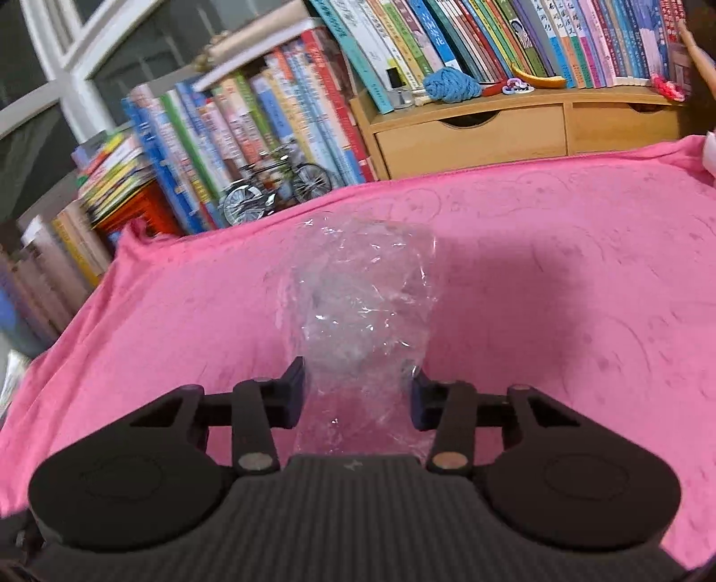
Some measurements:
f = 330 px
Compute the norm of the vector from the point at (240, 184) to the point at (132, 152).
A. 21cm
B. 37cm
C. 12cm
Answer: A
Depth comparison between the point at (456, 475) and the point at (555, 293): which is farther?
A. the point at (555, 293)
B. the point at (456, 475)
Answer: A
Does the point at (181, 369) fall at a range of less than 20cm from the camera?
A. No
B. Yes
Answer: A
Farther one, the point at (240, 184) or the point at (238, 79)?
A. the point at (240, 184)
B. the point at (238, 79)
Answer: A
camera to the point at (333, 160) distance pls
A. 45cm
B. 69cm
Answer: A
Compute the depth of the point at (132, 152) in camera coordinates.
A. 44cm
B. 84cm
C. 163cm
D. 315cm
Answer: A
Any idea how far the point at (555, 293) is from the point at (456, 475)?
A. 13cm
B. 19cm
Answer: B
